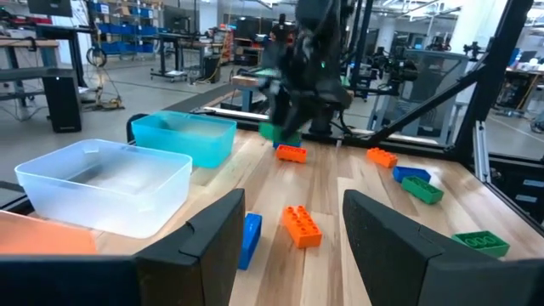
Sweeping the green block at x=482, y=241 farther from the blue block at x=253, y=219: fingers go on which side of the green block at x=482, y=241, left or right, in the camera view?
Answer: left
If x were measured leftward from the right edge, which of the green block at x=482, y=241 and the image centre would have the higher x, the centre or the object?
Answer: the centre
